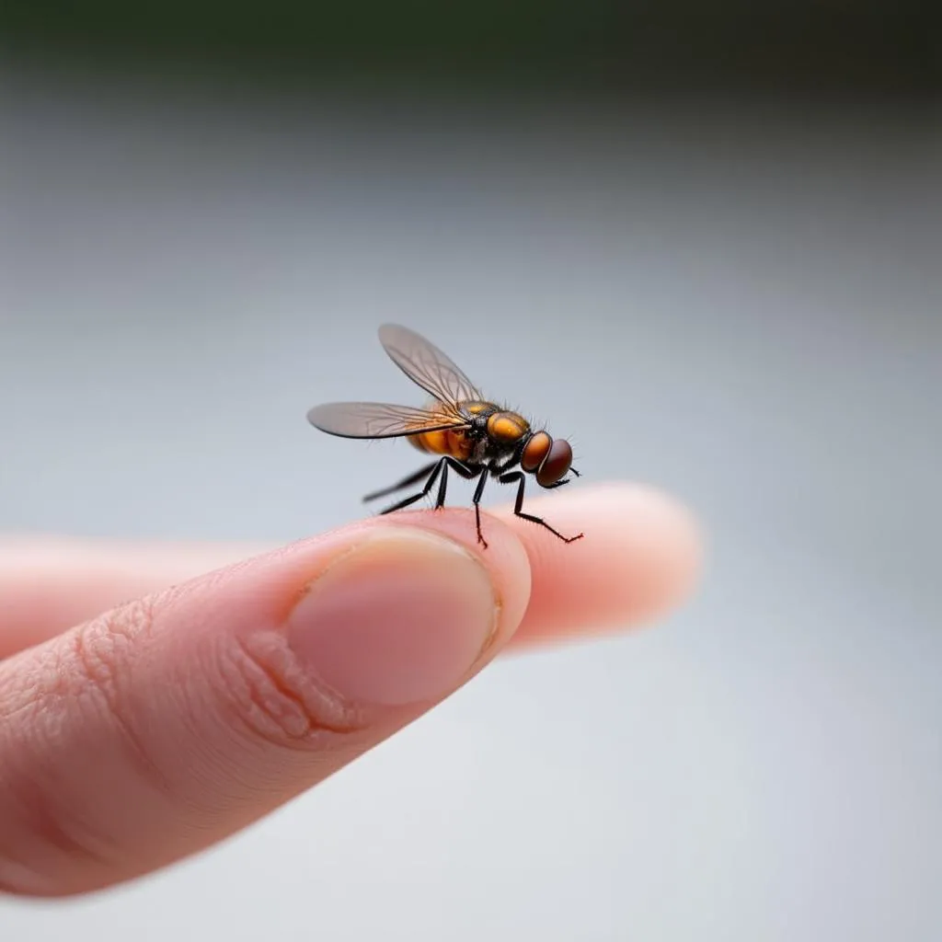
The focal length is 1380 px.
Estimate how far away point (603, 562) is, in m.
0.080
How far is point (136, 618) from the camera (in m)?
0.058
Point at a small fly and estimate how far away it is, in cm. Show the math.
Pixel: (453, 431)
Opposite edges: (315, 407), (582, 535)
Size in the image = √((582 − 315)² + (535 − 407)²) = 296 px
True size ≈ 1.5 cm
Distance from the camera = focal length × true size ÷ size in the image = 1380 × 1.5 ÷ 296 = 7.0 cm
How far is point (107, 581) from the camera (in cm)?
8.4
